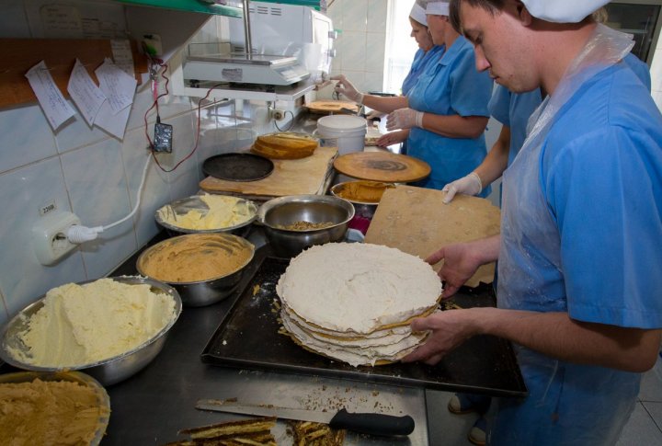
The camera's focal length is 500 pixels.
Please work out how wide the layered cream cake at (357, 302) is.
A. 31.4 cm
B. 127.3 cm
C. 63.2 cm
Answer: A. 31.4 cm
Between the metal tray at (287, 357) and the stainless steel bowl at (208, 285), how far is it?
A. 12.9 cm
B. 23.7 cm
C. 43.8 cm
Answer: B. 23.7 cm
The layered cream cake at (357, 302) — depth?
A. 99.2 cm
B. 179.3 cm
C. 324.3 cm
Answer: A. 99.2 cm
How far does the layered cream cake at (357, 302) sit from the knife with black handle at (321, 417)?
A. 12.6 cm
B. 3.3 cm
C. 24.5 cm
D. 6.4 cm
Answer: C. 24.5 cm
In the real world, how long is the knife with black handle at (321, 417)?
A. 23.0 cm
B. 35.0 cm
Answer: B. 35.0 cm
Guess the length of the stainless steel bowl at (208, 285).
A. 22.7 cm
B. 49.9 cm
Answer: A. 22.7 cm
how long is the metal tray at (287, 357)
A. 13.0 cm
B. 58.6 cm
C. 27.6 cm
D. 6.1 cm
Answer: B. 58.6 cm
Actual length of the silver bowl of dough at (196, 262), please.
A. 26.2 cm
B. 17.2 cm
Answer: A. 26.2 cm
